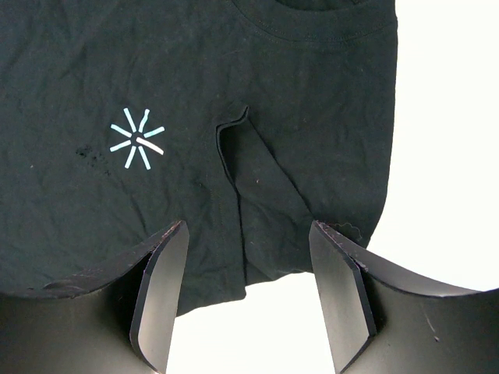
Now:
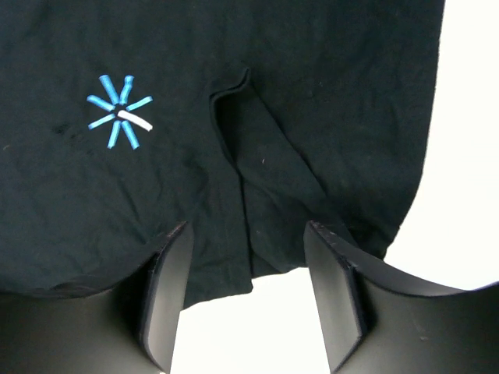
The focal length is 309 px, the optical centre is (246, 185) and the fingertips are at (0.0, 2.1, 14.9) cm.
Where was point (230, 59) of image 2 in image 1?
[232, 99]
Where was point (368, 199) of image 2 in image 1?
[344, 214]
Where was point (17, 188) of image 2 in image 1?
[37, 203]
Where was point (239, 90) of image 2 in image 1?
[240, 123]
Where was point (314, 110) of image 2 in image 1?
[299, 141]
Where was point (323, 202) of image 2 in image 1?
[306, 217]
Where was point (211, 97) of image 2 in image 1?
[217, 128]
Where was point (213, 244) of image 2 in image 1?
[212, 253]
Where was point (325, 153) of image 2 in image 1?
[308, 175]
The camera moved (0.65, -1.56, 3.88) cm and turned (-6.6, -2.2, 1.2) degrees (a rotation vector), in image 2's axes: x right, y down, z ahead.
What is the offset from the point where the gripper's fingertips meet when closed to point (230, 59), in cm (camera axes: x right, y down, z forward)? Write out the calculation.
Match in image 1: (232, 99)
Lens distortion: small
Corrected for the turn = (232, 99) rotated by (6.6, 2.2, -1.2) degrees = (241, 60)
Disparity in x = 241 − 230 = 11 px
Pixels from centre = 241 − 246 = -5 px
Depth = (focal length × move right − pixels from centre × move ahead) ÷ disparity = (309 × 0.65 − (-5) × 3.88) ÷ 11 = (200.85 − (-19.4)) ÷ 11 = 220.25 ÷ 11 = 20.0 cm
Right of the camera = (x − centre x) × depth ÷ focal length = (230 − 246) × 20.0 ÷ 309 = -1.0 cm
Down from the camera = (y − centre y) × depth ÷ focal length = (59 − 185) × 20.0 ÷ 309 = -8.2 cm
From the fingertips = (right, down, depth) − fingertips = (-1.0, -8.2, 20.0) − (0.0, 2.1, 14.9) = (-1.0, -10.3, 5.1) cm
If I closed now, would that point be between the fingertips? no
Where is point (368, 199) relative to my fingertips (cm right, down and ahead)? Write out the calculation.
Match in image 1: (344, 214)
Lens distortion: small
Corrected for the turn = (344, 214) rotated by (6.6, 2.2, -1.2) degrees = (357, 176)
Disparity in y = 176 − 199 = -23 px
Pixels from centre = 176 − 185 = -9 px
Depth = (focal length × move down − pixels from centre × move ahead) ÷ disparity = (309 × (-1.56) − (-9) × 3.88) ÷ (-23) = (-482.04 − (-34.92)) ÷ (-23) = -447.12 ÷ (-23) = 19.4 cm
Right of the camera = (x − centre x) × depth ÷ focal length = (368 − 246) × 19.4 ÷ 309 = 7.7 cm
Down from the camera = (y − centre y) × depth ÷ focal length = (199 − 185) × 19.4 ÷ 309 = 0.9 cm
From the fingertips = (right, down, depth) − fingertips = (7.7, 0.9, 19.4) − (0.0, 2.1, 14.9) = (7.7, -1.2, 4.5) cm
If I closed now, would that point be between the fingertips? no
